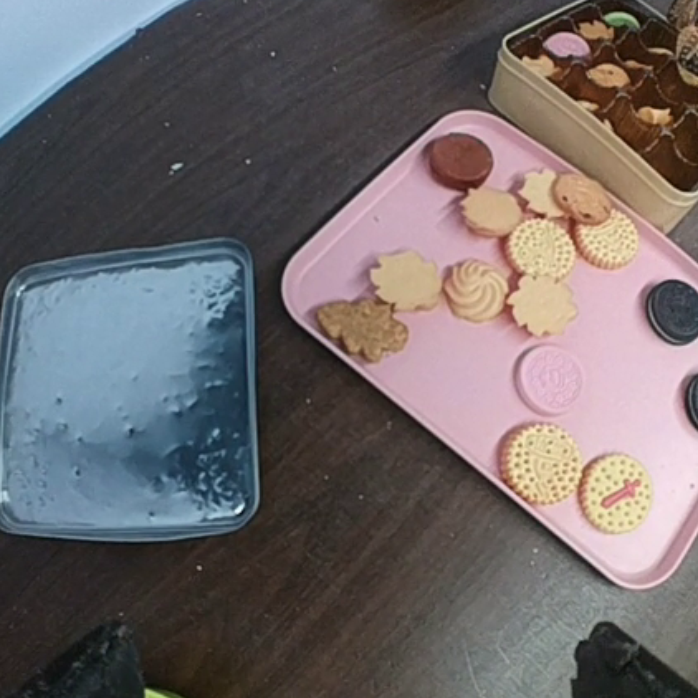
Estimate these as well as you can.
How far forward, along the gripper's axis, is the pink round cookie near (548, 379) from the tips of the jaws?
Around 23.3 centimeters
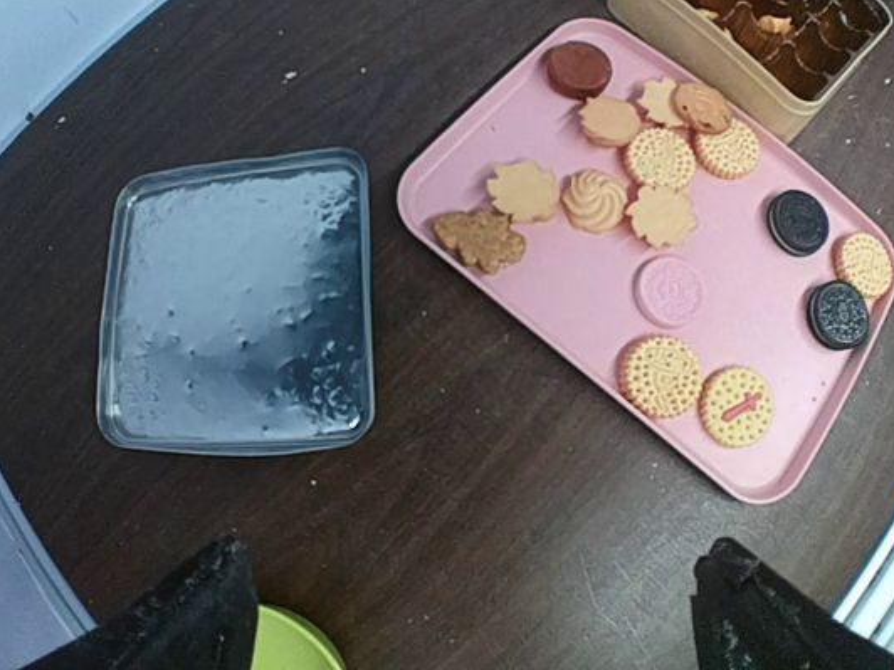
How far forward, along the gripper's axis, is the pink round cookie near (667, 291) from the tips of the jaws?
Around 23.3 centimeters
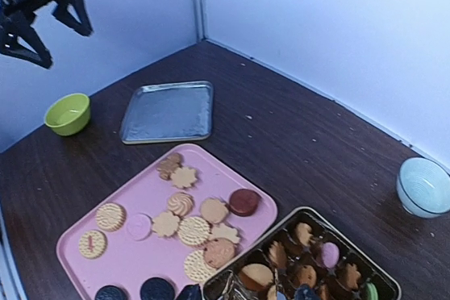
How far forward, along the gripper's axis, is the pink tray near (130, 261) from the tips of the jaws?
Around 19.1 centimeters
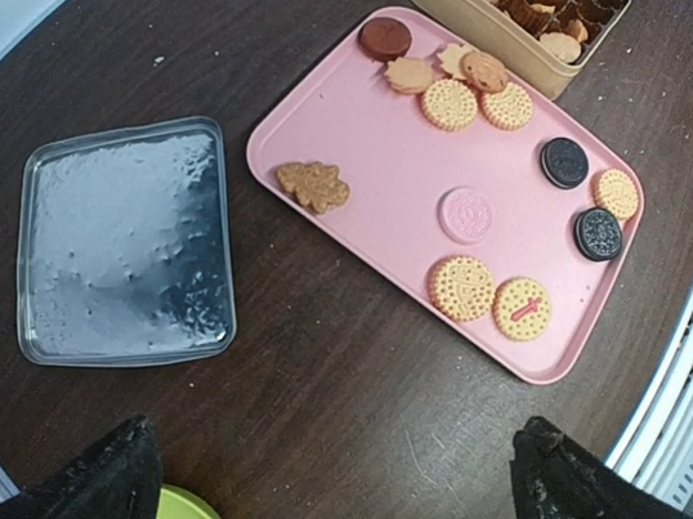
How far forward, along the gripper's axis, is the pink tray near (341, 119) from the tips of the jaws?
Around 28.5 centimeters
